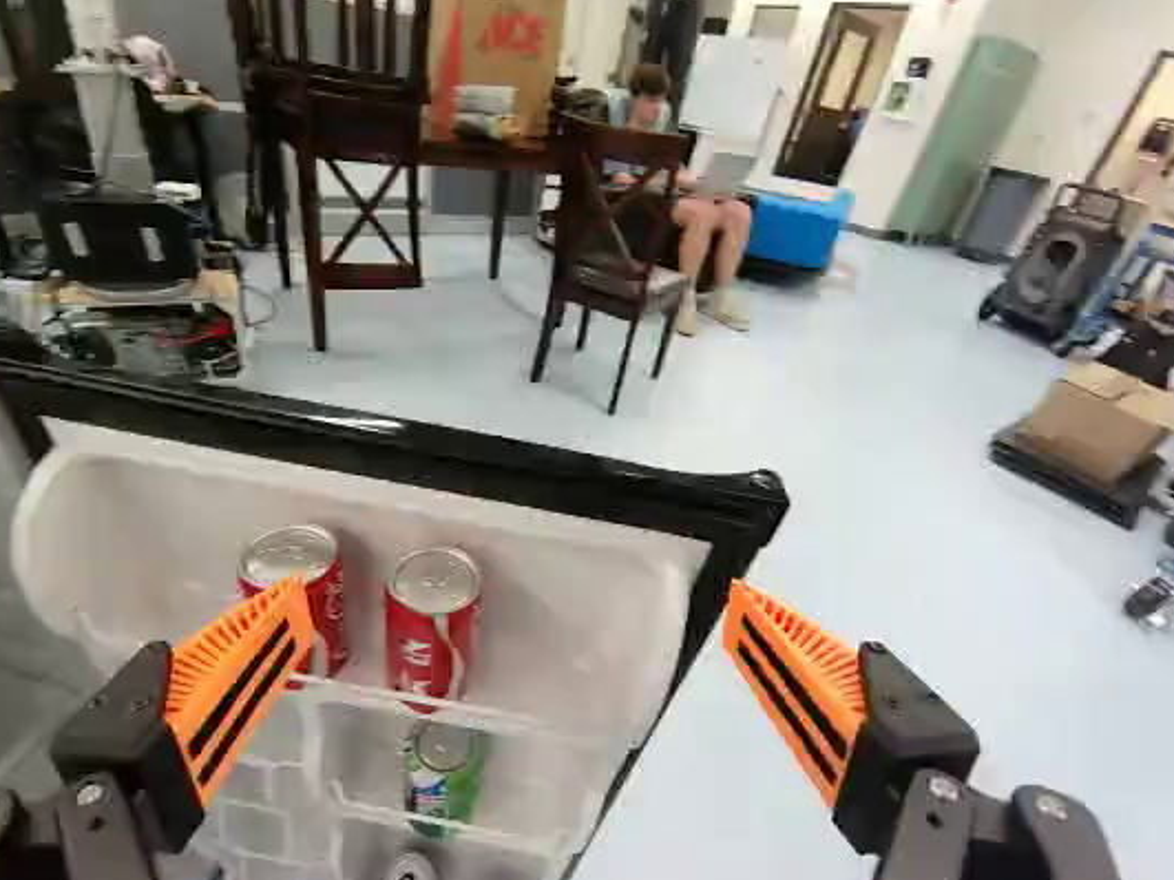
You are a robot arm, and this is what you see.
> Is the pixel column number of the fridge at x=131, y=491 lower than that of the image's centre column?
yes
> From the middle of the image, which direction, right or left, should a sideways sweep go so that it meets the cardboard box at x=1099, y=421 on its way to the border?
right
